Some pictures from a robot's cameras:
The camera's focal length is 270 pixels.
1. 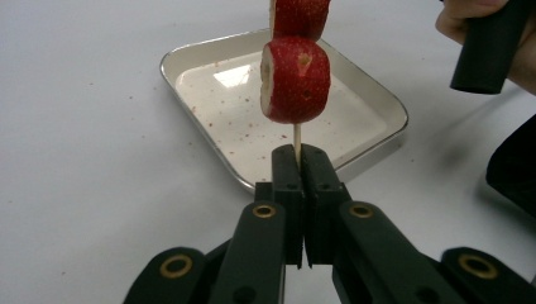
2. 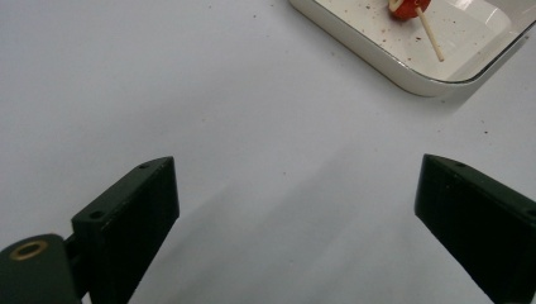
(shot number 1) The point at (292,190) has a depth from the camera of 0.078m.
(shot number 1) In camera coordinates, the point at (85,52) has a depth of 0.221m.
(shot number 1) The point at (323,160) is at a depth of 0.092m.
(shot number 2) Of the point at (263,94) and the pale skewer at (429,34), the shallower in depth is the point at (263,94).
